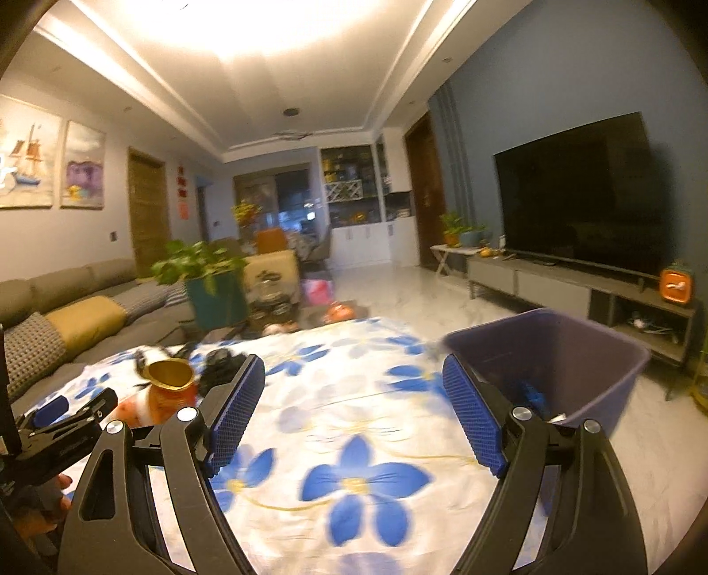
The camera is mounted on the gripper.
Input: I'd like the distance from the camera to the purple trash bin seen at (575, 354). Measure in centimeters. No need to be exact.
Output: 30 cm
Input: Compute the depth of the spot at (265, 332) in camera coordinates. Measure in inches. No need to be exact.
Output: 30 in
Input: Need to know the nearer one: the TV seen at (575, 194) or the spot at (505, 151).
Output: the TV seen at (575, 194)
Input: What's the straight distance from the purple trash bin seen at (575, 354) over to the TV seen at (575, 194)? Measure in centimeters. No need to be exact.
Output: 145 cm
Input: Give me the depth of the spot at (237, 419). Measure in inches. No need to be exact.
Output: 3 in
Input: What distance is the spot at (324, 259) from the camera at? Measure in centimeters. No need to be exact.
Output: 367 cm
